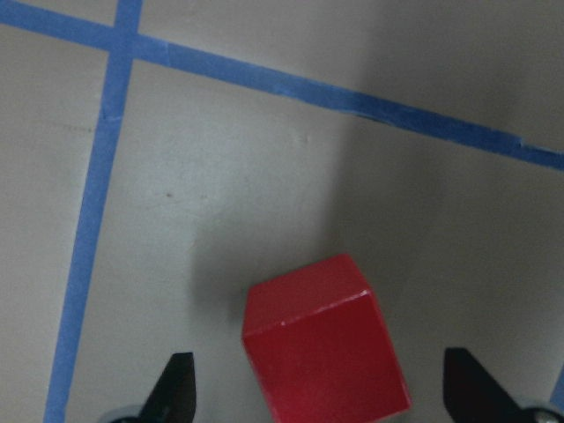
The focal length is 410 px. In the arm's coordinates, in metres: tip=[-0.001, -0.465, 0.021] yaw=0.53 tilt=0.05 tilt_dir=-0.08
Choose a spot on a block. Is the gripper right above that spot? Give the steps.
Block: at (318, 344)
Spot straight below the gripper: (316, 359)
Error right in the image: about -0.001 m
Error up in the image: about 0.016 m
Image right, in the arm's axes = (cos(yaw), sin(yaw)) = (cos(0.53), sin(0.53)) = (0.863, 0.506)
Image up, in the arm's axes = (-sin(yaw), cos(yaw)) = (-0.506, 0.863)
Move = error right * image right + error up * image up = -0.001 * (0.863, 0.506) + 0.016 * (-0.506, 0.863) = (-0.009, 0.013) m
Target = tip + move = (-0.001, -0.465) + (-0.009, 0.013) = (-0.010, -0.452) m
Distance to move = sqrt((-0.009)^2 + 0.013^2) = 0.016 m
Lined up (within 0.02 m)? 0.016 < 0.02, so yes
